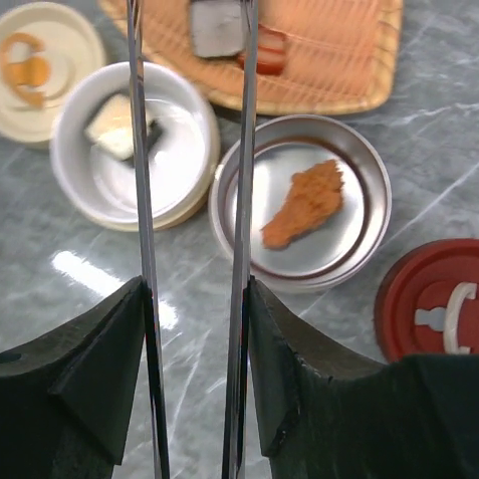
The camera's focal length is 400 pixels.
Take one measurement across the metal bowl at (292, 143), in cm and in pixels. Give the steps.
Actual size ≈ 11.0 cm
Opposite edges: (318, 290), (324, 118)
Apparent size = √((324 - 318)² + (290 - 118)²) = 172 px
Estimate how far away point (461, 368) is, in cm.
3.3
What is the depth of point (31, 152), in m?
0.334
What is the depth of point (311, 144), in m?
0.289
